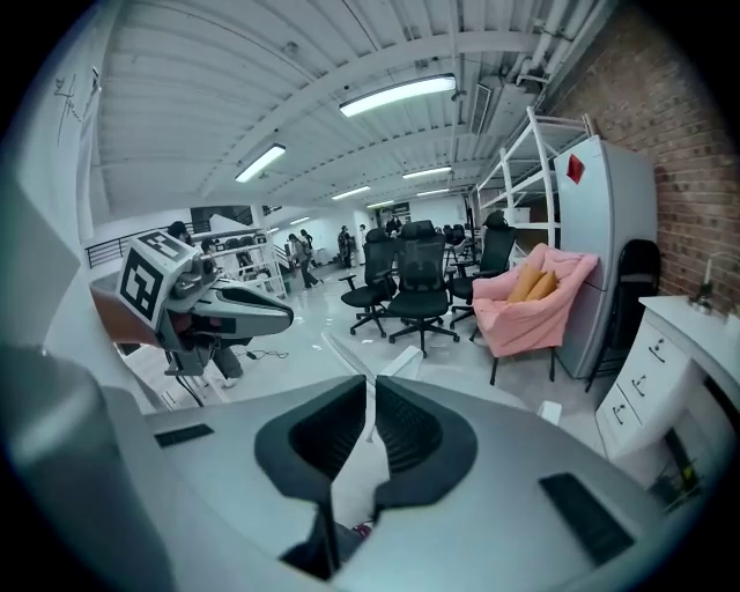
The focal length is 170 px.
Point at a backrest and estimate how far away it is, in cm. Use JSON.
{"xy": [420, 250], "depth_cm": 171.7}
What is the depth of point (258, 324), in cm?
15.3
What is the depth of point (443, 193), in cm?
471.1
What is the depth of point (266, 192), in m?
4.10
